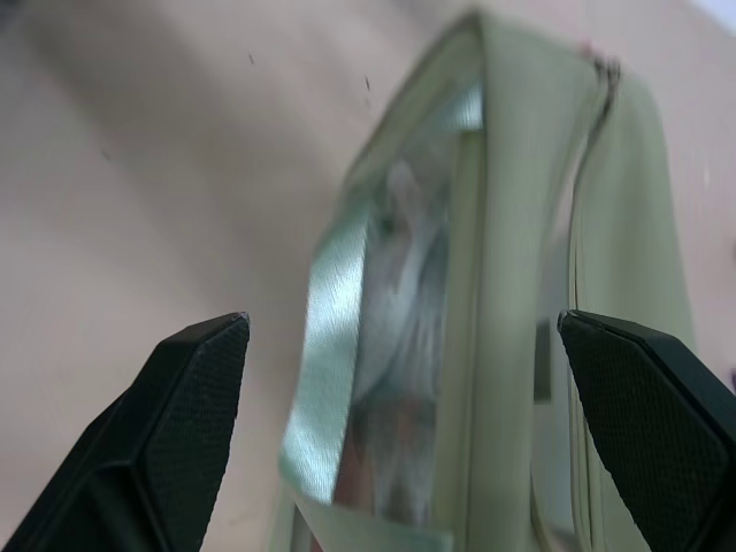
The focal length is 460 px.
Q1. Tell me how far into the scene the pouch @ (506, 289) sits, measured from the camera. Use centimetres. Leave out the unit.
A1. 9.9

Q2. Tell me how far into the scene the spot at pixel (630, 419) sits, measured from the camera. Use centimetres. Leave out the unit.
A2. 7.6

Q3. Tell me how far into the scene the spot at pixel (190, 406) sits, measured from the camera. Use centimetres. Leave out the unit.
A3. 7.0

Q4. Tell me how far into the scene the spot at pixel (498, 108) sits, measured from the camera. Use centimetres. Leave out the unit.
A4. 12.4

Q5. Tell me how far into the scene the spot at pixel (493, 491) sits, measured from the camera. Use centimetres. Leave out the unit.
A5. 9.0

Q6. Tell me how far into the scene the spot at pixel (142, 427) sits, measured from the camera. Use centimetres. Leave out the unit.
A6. 6.1

